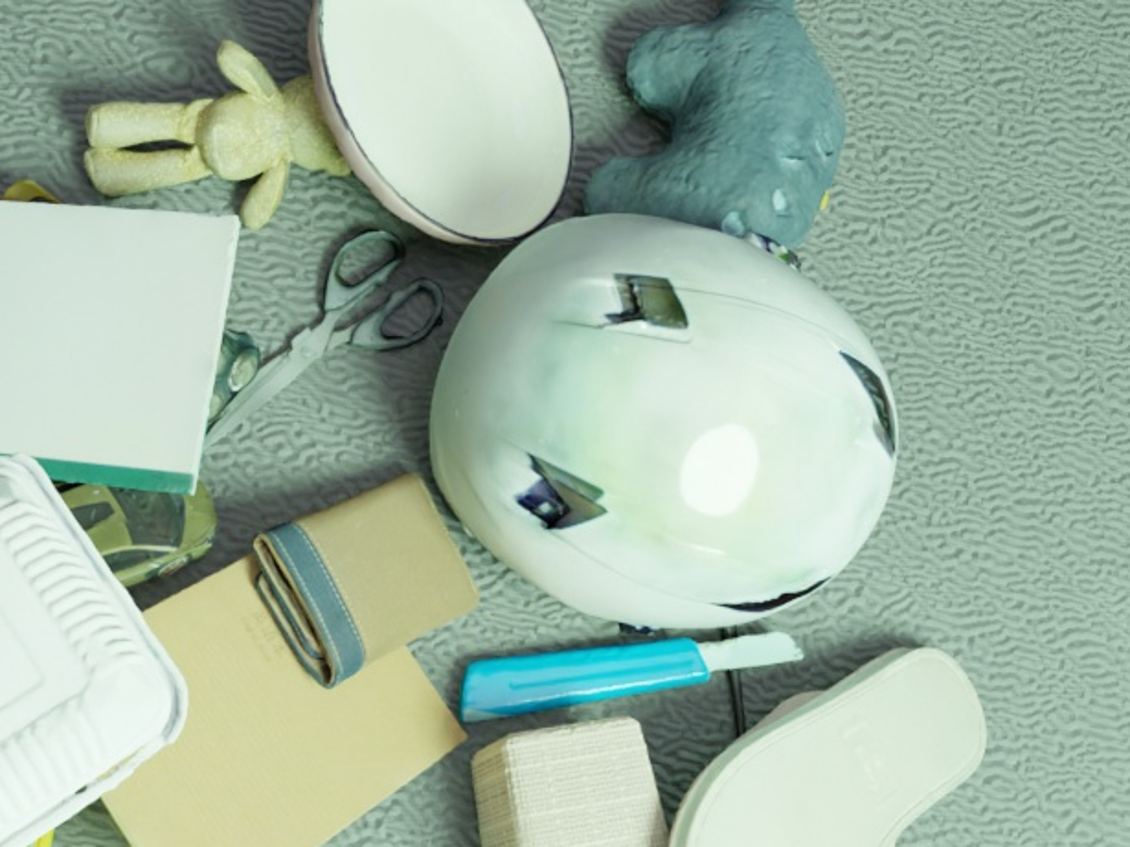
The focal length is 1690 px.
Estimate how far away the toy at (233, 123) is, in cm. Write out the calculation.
Edge pixels: (94, 187), (310, 79)
Real span across the view ~ 13.6 cm
Span in the image = sqrt((310 - 94)**2 + (187 - 79)**2) = 241 px
Distance = focal length * real span / span in the image = 1690 * 13.6 / 241 = 95.4 cm
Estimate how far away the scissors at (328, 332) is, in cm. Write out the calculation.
Edge pixels: (209, 422), (445, 304)
Real span across the view ~ 15.0 cm
Span in the image = sqrt((445 - 209)**2 + (422 - 304)**2) = 264 px
Distance = focal length * real span / span in the image = 1690 * 15.0 / 264 = 96.0 cm
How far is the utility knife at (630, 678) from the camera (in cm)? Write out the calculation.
Edge pixels: (461, 693), (793, 639)
Real span across the view ~ 19.0 cm
Span in the image = sqrt((793 - 461)**2 + (693 - 639)**2) = 336 px
Distance = focal length * real span / span in the image = 1690 * 19.0 / 336 = 95.6 cm
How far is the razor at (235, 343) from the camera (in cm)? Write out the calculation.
Edge pixels: (20, 179), (227, 407)
Real span across the view ~ 16.7 cm
Span in the image = sqrt((227 - 20)**2 + (407 - 179)**2) = 308 px
Distance = focal length * real span / span in the image = 1690 * 16.7 / 308 = 91.6 cm
